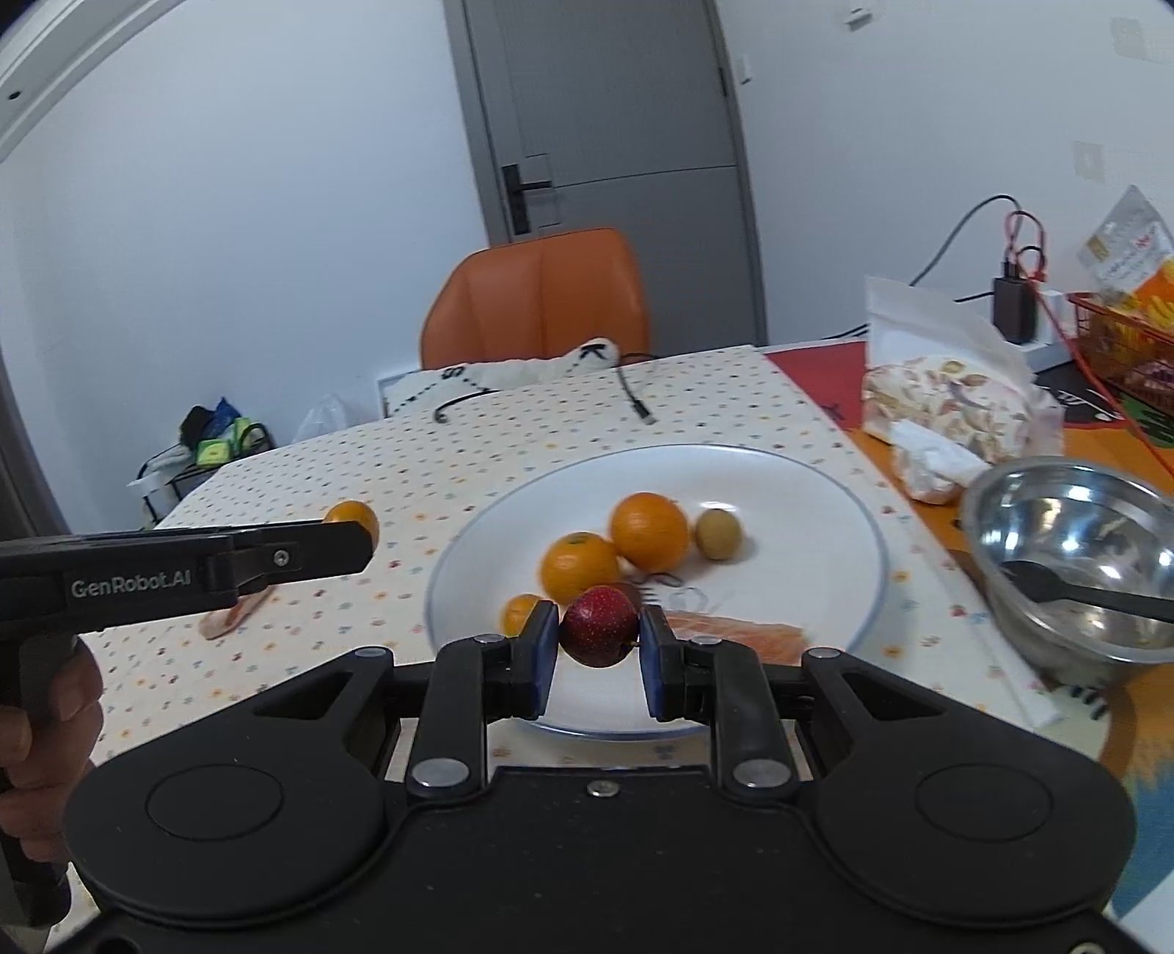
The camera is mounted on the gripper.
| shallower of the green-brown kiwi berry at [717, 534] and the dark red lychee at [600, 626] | The dark red lychee |
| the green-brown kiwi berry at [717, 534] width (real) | 2.7 cm |
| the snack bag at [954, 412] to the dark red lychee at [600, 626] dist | 29.6 cm |
